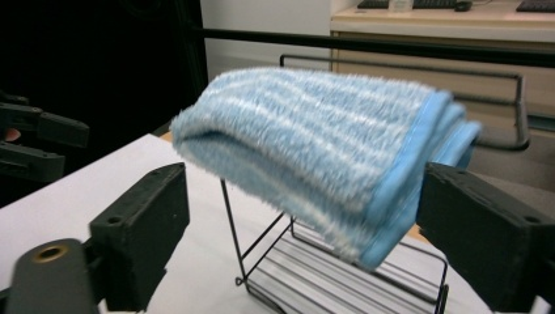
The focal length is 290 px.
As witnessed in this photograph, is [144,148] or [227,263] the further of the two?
[144,148]

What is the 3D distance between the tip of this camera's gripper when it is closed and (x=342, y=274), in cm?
30.2

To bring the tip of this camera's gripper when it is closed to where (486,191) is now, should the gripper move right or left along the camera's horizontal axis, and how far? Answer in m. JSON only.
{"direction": "right", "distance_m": 0.044}

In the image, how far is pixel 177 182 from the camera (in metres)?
0.09

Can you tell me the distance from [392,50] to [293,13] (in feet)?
2.06

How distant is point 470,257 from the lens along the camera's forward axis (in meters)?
0.07

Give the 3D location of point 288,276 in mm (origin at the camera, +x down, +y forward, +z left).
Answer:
(156, 369, -15)

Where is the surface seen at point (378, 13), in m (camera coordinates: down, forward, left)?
(-0.653, 1.291, -0.465)

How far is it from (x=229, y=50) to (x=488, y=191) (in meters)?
1.71

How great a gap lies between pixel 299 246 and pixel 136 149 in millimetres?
462

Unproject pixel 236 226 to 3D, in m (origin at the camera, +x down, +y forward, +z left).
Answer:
(0.110, 0.445, 0.064)

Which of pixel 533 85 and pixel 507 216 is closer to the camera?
pixel 507 216

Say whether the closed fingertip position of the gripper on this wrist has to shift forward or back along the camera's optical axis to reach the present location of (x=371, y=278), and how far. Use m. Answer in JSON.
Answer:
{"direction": "forward", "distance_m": 0.247}

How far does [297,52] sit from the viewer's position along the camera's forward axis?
4.640 ft

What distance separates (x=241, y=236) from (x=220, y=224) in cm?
4.4

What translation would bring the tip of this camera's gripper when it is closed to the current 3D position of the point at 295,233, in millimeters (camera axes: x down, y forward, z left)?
(108, 311, -18)

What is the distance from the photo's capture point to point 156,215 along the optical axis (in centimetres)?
7.5

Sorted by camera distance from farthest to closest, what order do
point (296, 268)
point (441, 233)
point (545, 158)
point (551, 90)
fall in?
point (545, 158)
point (551, 90)
point (296, 268)
point (441, 233)

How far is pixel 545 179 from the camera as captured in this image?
139.2 cm

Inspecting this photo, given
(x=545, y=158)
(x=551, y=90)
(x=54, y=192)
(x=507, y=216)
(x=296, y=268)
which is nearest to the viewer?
(x=507, y=216)

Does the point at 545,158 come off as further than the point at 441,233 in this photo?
Yes

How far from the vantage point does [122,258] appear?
0.207 feet

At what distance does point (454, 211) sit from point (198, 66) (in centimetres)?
168.9

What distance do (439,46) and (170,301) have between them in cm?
98.5

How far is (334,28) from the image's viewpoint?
4.366 ft

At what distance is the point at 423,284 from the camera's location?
345mm

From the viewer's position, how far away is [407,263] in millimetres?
370
